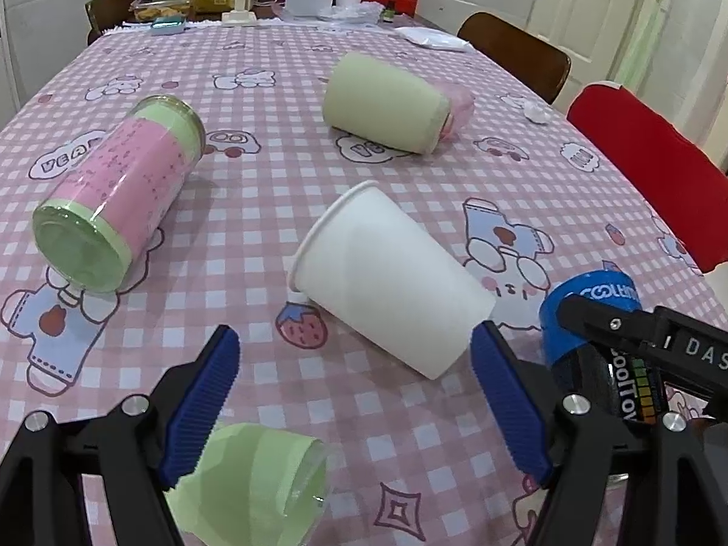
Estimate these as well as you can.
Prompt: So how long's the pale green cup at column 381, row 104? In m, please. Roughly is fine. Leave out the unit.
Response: 0.11

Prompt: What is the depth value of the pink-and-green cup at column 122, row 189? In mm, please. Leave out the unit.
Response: 171

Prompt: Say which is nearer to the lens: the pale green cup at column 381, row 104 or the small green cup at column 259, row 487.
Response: small green cup

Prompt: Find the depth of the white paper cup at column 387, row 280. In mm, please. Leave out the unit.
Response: 164

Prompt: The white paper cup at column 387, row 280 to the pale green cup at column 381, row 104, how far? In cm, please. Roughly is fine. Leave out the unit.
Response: 20

